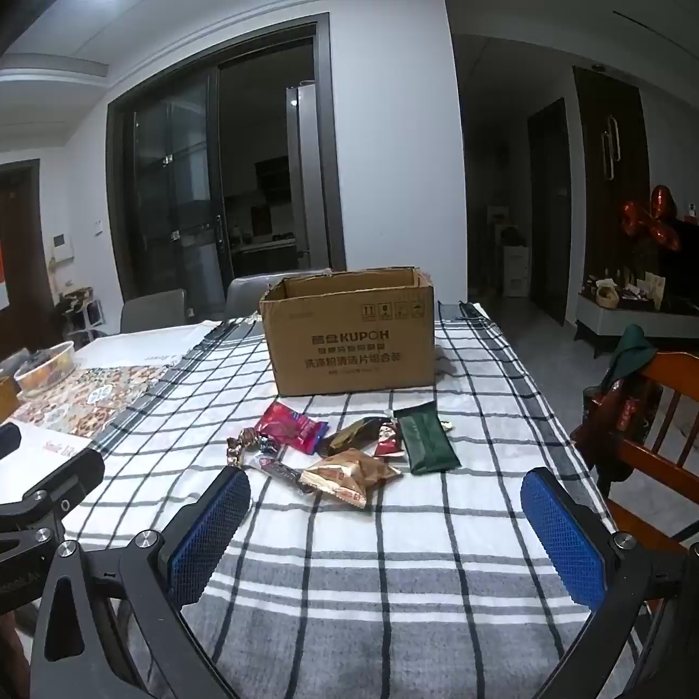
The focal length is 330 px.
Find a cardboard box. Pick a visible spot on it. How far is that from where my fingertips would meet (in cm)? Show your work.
Where the fingertips would meet: pixel (388, 461), depth ≈ 12.9 cm
Cardboard box: pixel (340, 331), depth ≈ 43.5 cm
Ahead = object depth - fingertip depth = 43.5 - 12.9 = 30.6 cm
Right of the fingertips ≈ -6.1 cm
Down from the fingertips ≈ -8.8 cm
Distance = √(ahead² + right² + down²) = √(30.6² + (-6.1)² + (-8.8)²) = 32.4 cm
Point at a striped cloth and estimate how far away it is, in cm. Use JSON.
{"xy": [433, 591], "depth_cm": 20.9}
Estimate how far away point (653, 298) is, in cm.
189.1
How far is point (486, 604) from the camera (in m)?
0.192
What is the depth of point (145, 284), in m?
1.748
